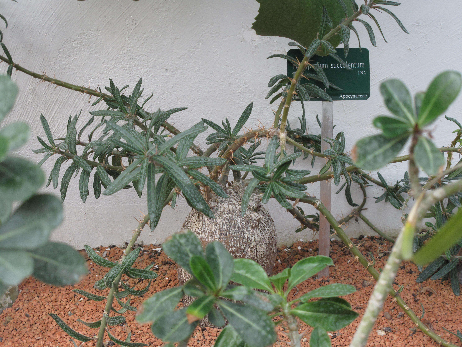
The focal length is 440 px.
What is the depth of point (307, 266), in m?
0.402
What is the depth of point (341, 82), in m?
0.731
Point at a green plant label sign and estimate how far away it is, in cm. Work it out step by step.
Location: (338, 74)
Endpoints: (287, 66), (368, 78)
Size in pixels = sqrt((368 - 287)^2 + (78 - 66)^2) = 82 px
Physical size: about 13.7 cm
Distance from the camera = focal length * physical size / size in pixels = 440 * 13.7 / 82 = 73.5 cm
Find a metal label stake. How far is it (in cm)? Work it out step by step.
Location: (325, 184)
Endpoints: (322, 276), (327, 102)
Size in pixels = sqrt((327 - 322)^2 + (276 - 102)^2) = 174 px
Physical size: about 30.2 cm
Distance from the camera = focal length * physical size / size in pixels = 440 * 30.2 / 174 = 76.4 cm
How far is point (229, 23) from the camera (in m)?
0.807
